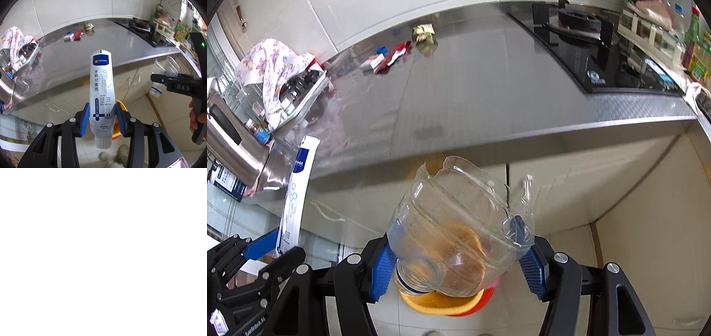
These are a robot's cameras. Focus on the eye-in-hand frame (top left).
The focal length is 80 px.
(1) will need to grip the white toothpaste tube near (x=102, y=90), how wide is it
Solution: about 3.6 cm
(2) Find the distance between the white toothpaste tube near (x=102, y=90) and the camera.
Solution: about 11.1 cm
